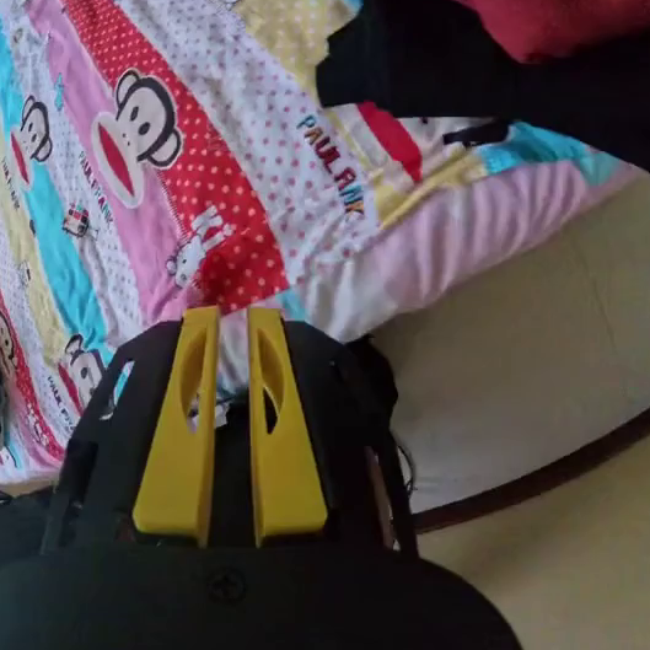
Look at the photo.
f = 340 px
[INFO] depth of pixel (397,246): 333 mm.
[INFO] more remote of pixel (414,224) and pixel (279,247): Pixel (279,247).
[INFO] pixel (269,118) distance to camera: 355 mm.
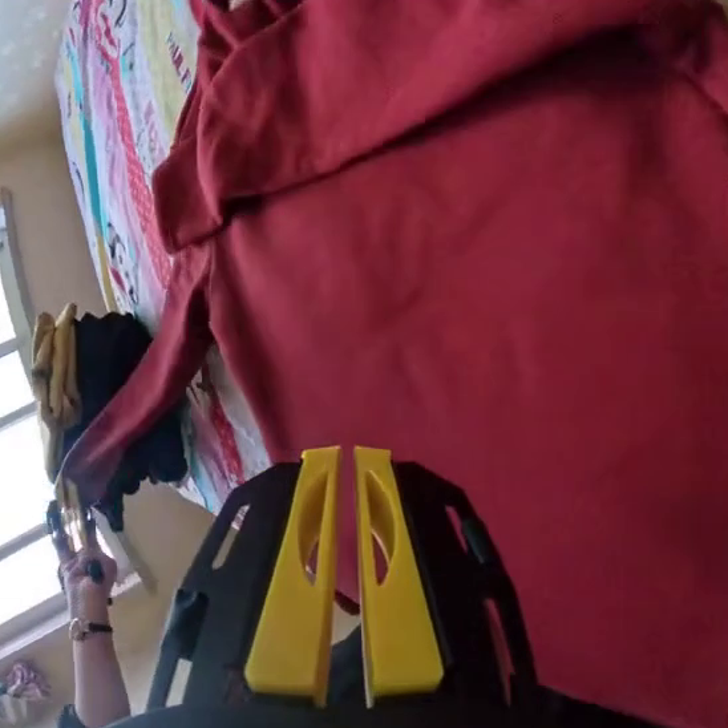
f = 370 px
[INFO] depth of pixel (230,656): 49 mm.
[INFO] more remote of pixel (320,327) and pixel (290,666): Pixel (320,327).
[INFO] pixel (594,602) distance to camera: 151 mm.
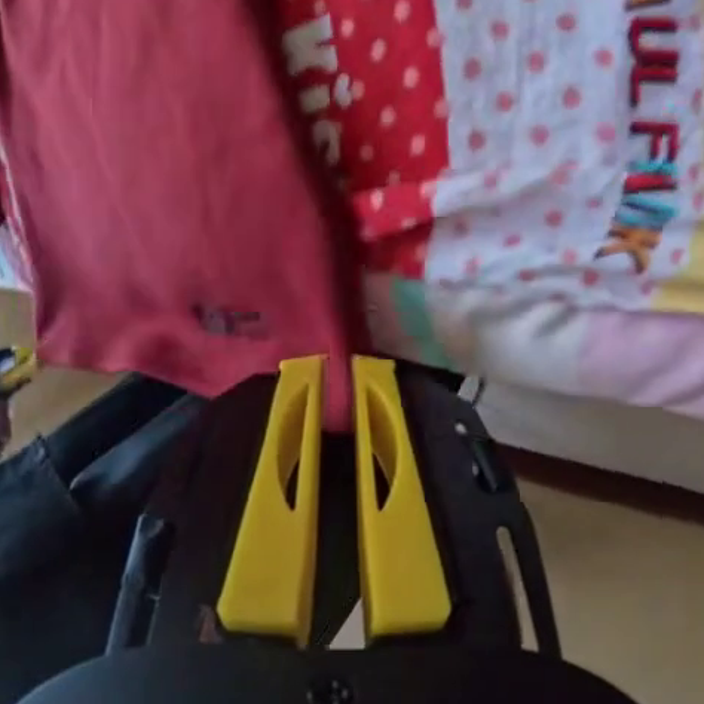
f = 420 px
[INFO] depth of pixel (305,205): 199 mm.
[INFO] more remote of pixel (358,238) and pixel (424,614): Pixel (358,238).
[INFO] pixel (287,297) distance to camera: 234 mm.
